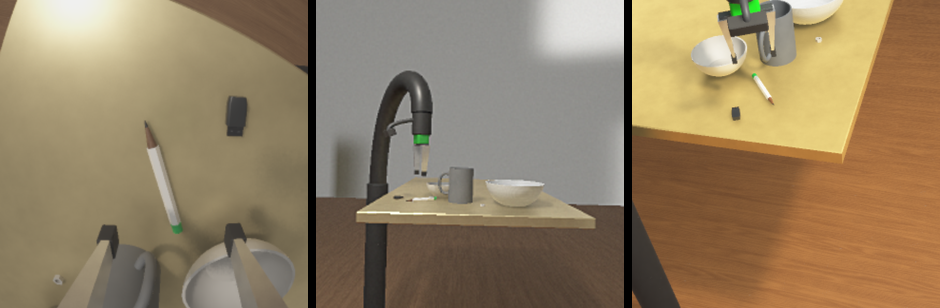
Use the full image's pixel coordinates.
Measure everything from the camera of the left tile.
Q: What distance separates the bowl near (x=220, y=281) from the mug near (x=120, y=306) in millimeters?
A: 140 mm
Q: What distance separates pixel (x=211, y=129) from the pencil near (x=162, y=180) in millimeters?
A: 63 mm
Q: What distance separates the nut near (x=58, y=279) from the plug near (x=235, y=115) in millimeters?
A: 291 mm
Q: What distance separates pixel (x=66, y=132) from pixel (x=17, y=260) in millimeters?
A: 211 mm
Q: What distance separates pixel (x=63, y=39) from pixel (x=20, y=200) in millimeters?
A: 179 mm
